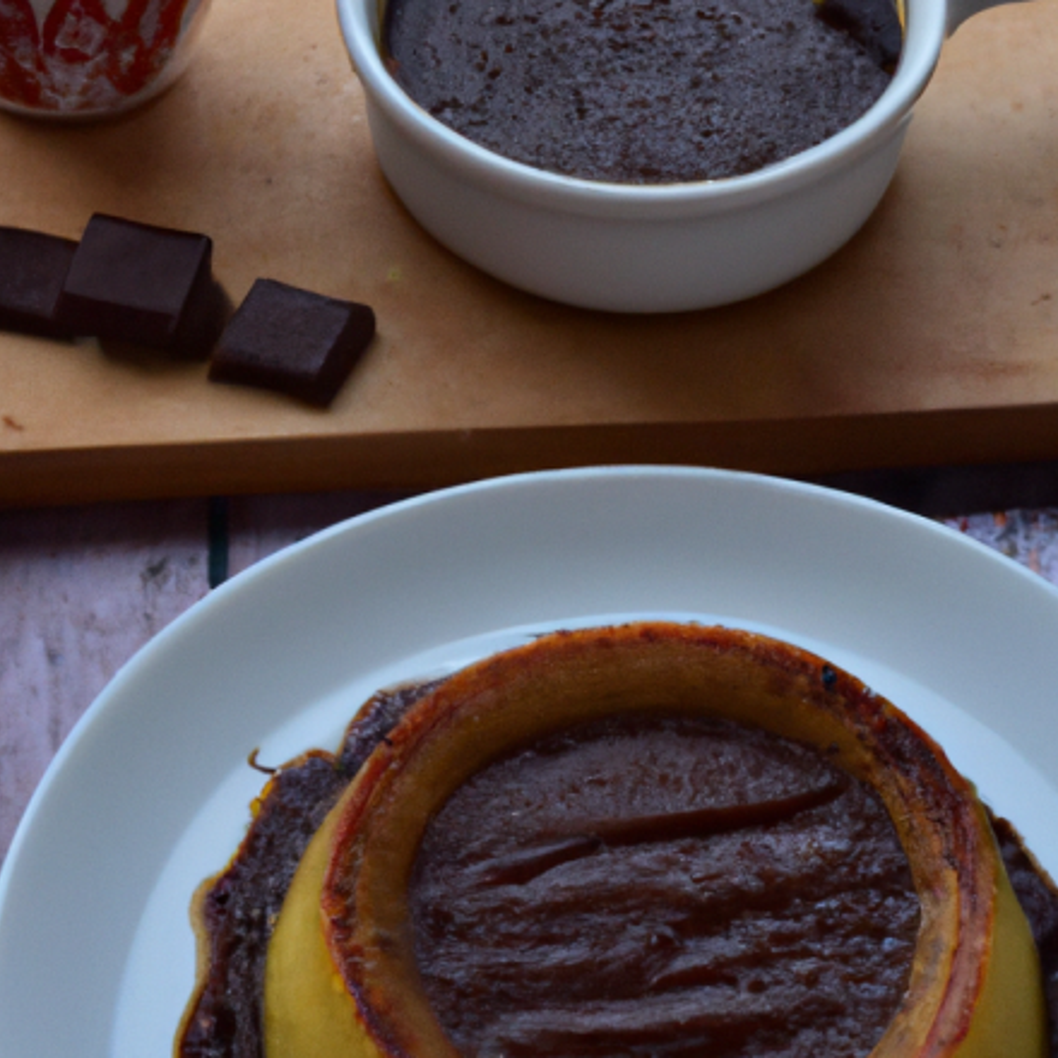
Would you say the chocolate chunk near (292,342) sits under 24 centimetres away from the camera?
Nope
